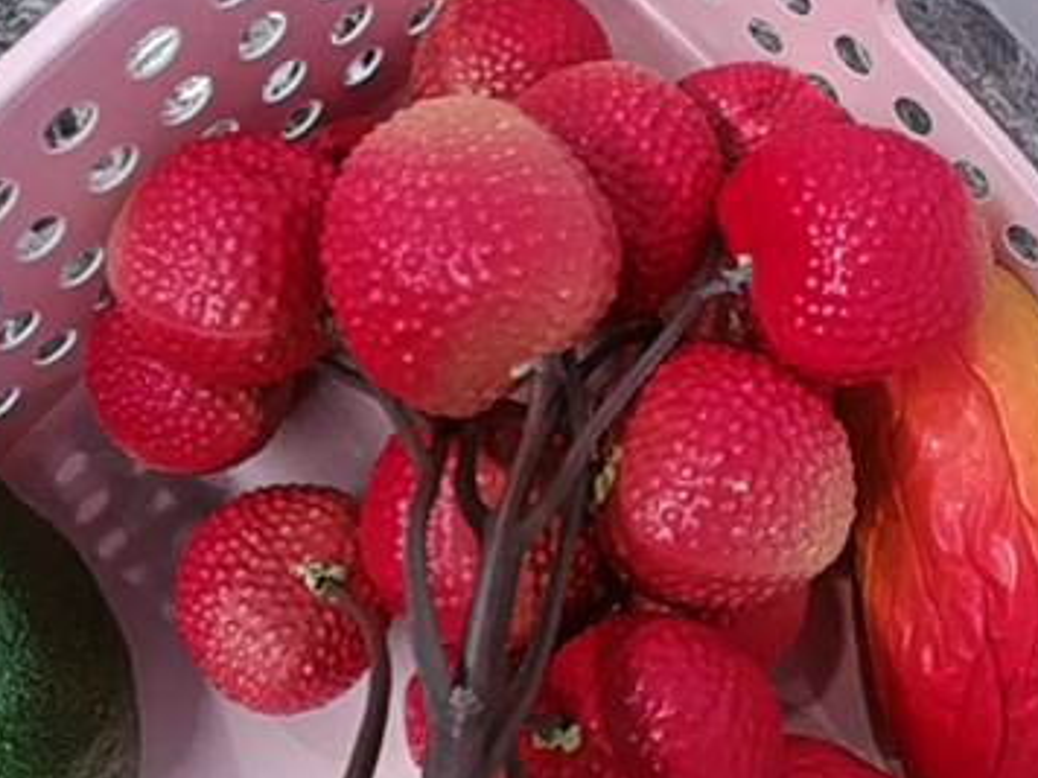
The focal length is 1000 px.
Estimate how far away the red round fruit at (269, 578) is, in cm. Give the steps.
Physical size ~ 3.6 cm
Opposite edges: (250, 493), (299, 712)
Size in pixels = sqrt((299 - 250)**2 + (712 - 493)**2) = 224 px
Distance = focal length * physical size / size in pixels = 1000 * 3.6 / 224 = 16.1 cm
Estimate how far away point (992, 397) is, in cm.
14.4
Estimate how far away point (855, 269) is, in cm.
11.9
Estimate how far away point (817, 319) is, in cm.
12.3
